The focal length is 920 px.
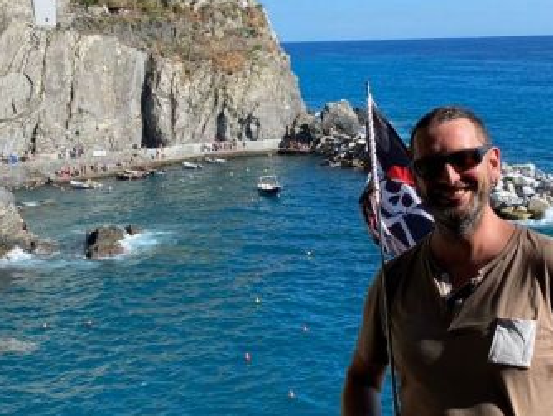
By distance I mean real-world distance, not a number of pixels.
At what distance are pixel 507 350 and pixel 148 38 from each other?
220 feet

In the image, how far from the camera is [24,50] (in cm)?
5930

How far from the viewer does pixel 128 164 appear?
61.0m

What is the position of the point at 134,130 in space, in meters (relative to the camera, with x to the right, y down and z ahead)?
(-9.97, -5.49, 64.15)

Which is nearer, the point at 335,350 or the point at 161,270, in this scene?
the point at 335,350

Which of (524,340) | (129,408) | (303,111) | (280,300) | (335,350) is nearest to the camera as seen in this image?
(524,340)

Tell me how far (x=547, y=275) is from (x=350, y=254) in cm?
3587

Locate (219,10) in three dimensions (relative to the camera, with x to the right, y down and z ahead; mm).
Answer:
(-4569, -15752, 72619)

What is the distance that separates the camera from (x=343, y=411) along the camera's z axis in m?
2.91

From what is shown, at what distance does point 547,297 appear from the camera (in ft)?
8.30

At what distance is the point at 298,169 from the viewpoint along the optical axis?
59.4m

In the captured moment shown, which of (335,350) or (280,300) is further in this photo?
(280,300)

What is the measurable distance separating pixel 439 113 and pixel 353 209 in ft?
142

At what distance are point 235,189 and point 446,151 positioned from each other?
50.6 metres

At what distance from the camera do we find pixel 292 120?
69297 millimetres

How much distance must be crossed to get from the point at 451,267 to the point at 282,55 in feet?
230

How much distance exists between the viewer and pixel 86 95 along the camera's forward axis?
2419 inches

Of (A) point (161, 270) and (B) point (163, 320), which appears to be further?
(A) point (161, 270)

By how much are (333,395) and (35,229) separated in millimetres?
23519

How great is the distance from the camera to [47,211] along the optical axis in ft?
157

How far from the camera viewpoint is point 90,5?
6916 cm

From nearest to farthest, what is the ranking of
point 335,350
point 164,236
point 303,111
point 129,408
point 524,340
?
1. point 524,340
2. point 129,408
3. point 335,350
4. point 164,236
5. point 303,111

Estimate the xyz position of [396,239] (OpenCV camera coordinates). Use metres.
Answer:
(0.46, 0.12, 3.52)
